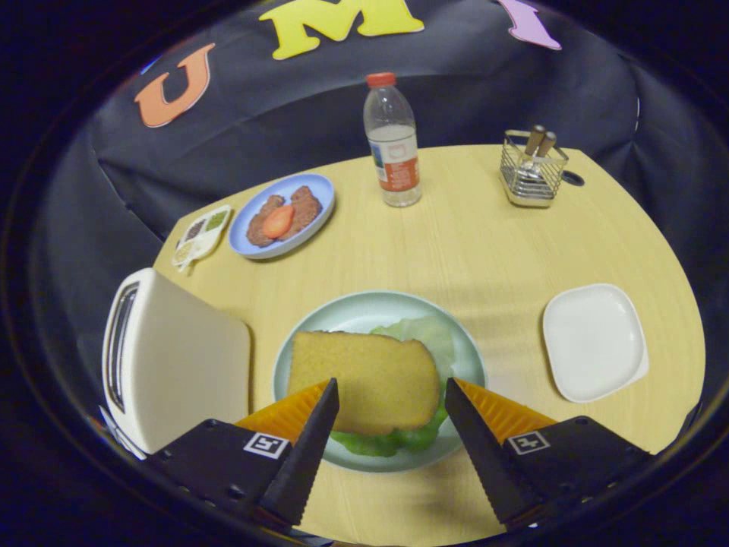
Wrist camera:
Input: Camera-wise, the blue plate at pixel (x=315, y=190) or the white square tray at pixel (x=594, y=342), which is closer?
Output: the white square tray
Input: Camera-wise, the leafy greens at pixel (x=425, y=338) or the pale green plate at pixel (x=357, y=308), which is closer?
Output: the leafy greens
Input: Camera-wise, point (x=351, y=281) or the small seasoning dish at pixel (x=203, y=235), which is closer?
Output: point (x=351, y=281)
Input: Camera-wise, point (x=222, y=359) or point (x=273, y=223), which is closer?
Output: point (x=222, y=359)
